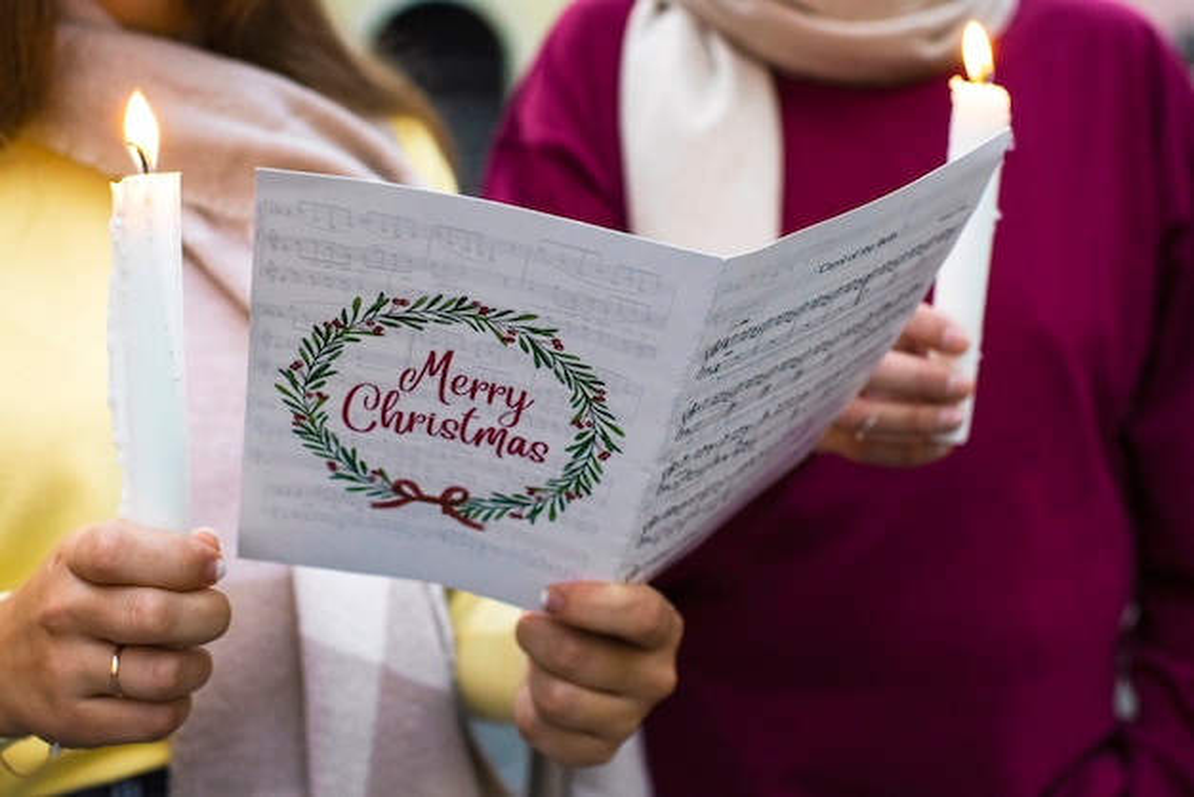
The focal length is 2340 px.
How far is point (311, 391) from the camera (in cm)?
94.4
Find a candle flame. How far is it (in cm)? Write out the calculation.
Location: (142, 132)
Endpoints: (134, 92), (147, 172)
Size in pixels = √((147 − 134)² + (172 − 92)²) = 81 px
Actual size ≈ 3.1 cm
Distance from the camera = focal length × actual size / size in pixels = 2340 × 3.1 / 81 = 89.6 cm
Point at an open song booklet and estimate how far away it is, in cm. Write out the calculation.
Location: (548, 374)
Endpoints: (250, 426), (920, 300)
Size in pixels = √((920 − 250)² + (426 − 300)²) = 682 px
Actual size ≈ 27.7 cm
Distance from the camera = focal length × actual size / size in pixels = 2340 × 27.7 / 682 = 95.0 cm
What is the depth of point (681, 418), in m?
0.943
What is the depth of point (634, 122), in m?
1.369
